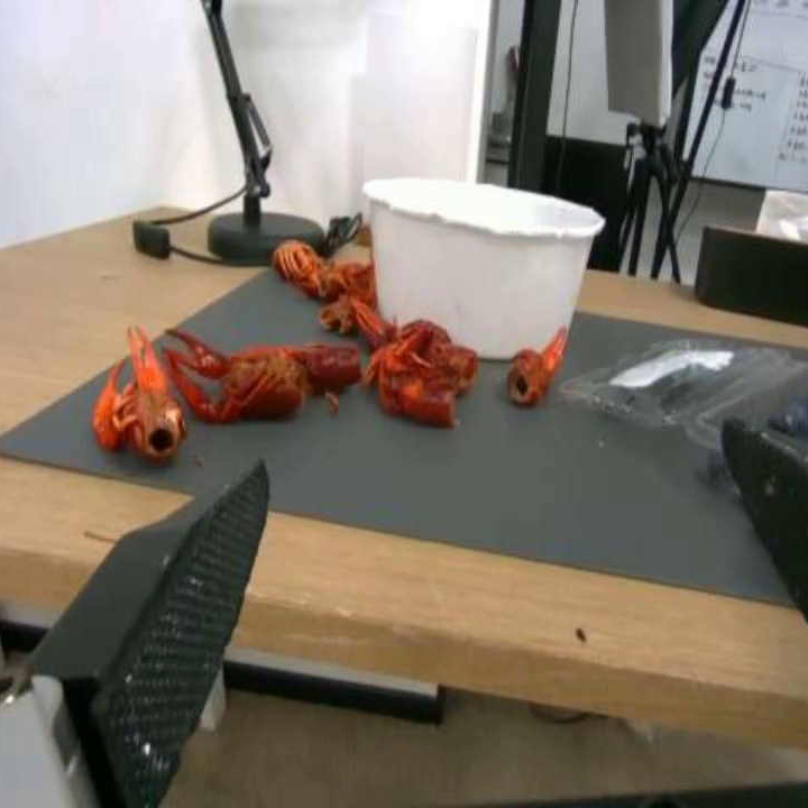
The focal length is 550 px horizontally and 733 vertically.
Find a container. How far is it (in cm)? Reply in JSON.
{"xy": [486, 262], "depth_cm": 42.9}
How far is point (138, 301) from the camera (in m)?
0.518
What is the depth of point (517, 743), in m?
1.139
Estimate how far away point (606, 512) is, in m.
0.302
